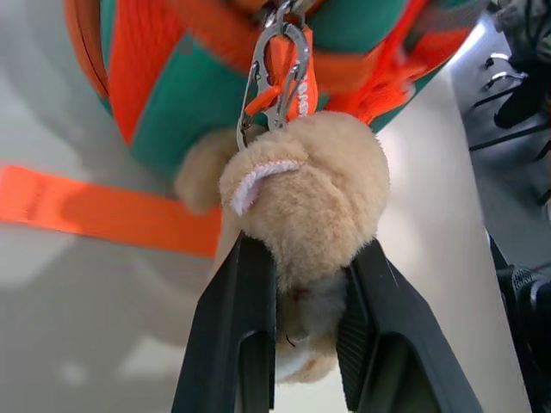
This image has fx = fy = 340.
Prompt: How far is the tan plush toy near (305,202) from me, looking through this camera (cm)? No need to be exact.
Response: I'd say 7 cm.

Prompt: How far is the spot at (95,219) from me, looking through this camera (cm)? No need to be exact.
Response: I'd say 16 cm.

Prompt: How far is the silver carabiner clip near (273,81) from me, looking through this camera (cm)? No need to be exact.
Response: I'd say 8 cm.

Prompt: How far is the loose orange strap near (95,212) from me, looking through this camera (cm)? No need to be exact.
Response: I'd say 16 cm.

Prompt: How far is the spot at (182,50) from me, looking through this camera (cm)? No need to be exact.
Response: I'd say 10 cm.

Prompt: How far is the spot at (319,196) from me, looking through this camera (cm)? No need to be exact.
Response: I'd say 7 cm.

